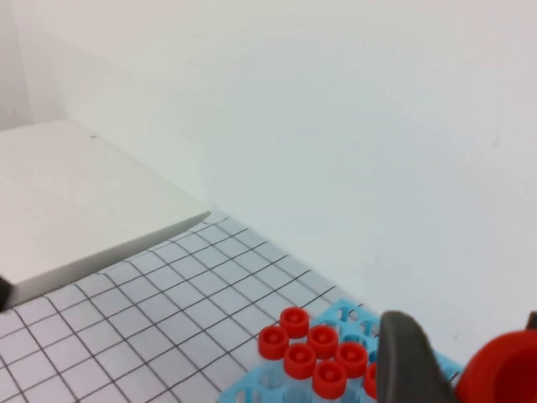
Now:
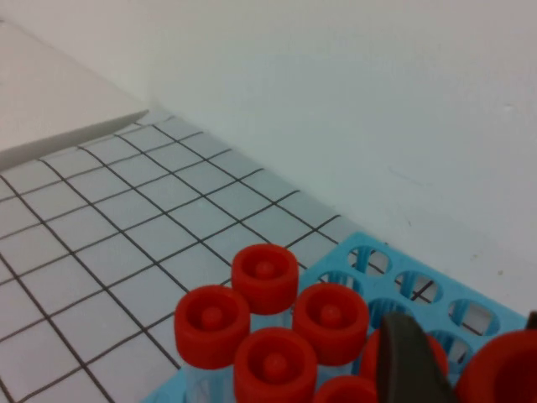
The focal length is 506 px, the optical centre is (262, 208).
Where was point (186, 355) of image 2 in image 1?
[264, 354]
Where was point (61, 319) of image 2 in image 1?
[183, 346]
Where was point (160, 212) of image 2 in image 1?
[227, 285]
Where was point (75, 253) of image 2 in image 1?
[183, 310]
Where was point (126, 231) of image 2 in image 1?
[209, 297]
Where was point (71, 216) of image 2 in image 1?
[176, 287]
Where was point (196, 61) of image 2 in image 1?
[245, 188]
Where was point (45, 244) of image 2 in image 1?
[165, 305]
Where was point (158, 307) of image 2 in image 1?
[233, 340]
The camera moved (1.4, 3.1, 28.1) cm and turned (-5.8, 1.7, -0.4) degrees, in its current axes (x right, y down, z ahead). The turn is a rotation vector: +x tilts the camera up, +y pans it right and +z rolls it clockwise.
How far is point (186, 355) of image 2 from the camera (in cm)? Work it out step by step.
Same point in image 1: (264, 354)
Lens distortion: small
Without the rotation = (264, 354) rotated by (5.8, -1.7, 0.4) degrees = (248, 300)
Shift in x = 248 - 186 = 62 px
Pixels from centre = 248 - 262 = -14 px
Depth = (focal length · move right - pixels from centre · move ahead) / shift = (506 · 1.4 - (-14) · 28.1) / 62 = (708.4 - (-393.4)) / 62 = 1101.8 / 62 = 17.8 cm
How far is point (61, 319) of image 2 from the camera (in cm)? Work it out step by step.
Same point in image 1: (183, 346)
Lens distortion: small
Without the rotation = (183, 346) rotated by (5.8, -1.7, 0.4) degrees = (169, 292)
Shift in x = 169 - 61 = 108 px
Pixels from centre = 169 - 262 = -93 px
Depth = (focal length · move right - pixels from centre · move ahead) / shift = (506 · 1.4 - (-93) · 28.1) / 108 = (708.4 - (-2613.3)) / 108 = 3321.7 / 108 = 30.8 cm
